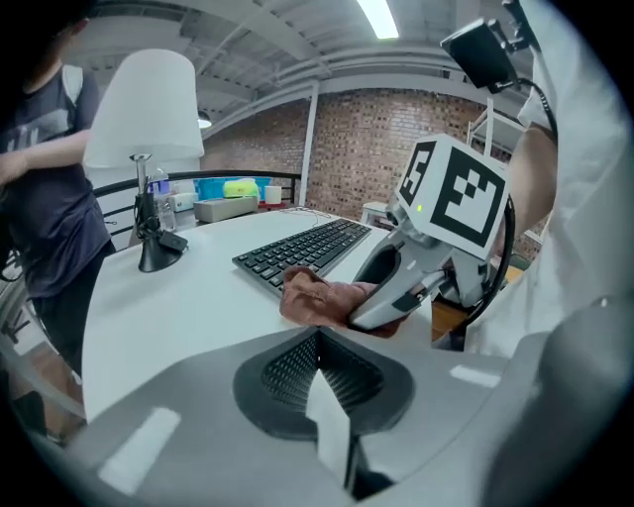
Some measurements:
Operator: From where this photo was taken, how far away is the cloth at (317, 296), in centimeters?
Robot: 15.2 cm or so.
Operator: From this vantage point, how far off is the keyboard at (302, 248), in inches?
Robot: Depth: 11.3 in.
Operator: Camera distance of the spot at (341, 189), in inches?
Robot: 81.9 in, roughly.
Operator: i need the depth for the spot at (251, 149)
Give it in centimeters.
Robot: Roughly 278.6 cm.
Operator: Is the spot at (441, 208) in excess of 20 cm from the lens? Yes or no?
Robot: no
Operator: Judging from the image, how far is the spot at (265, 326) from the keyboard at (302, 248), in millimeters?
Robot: Straight line: 166 mm.
